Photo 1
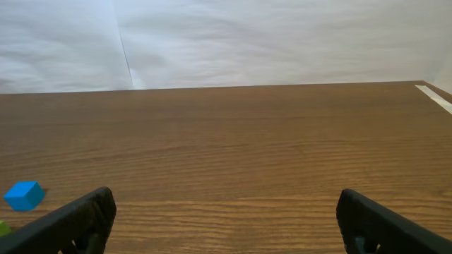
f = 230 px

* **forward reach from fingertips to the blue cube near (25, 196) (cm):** 14
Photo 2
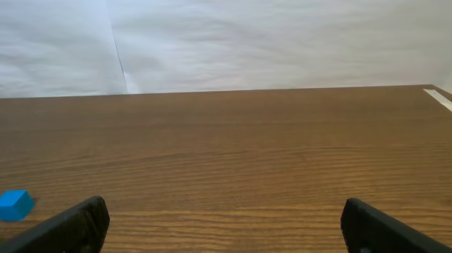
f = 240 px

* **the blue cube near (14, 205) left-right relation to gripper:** left
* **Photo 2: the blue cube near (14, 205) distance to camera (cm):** 30
